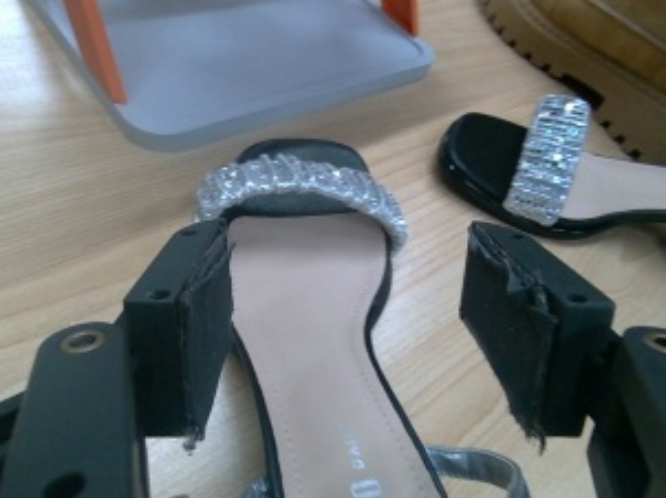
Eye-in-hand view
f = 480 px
1. will need to grip the silver strap @ (539,188), how wide is it
[centimetres] No need to be exact.
3 cm.
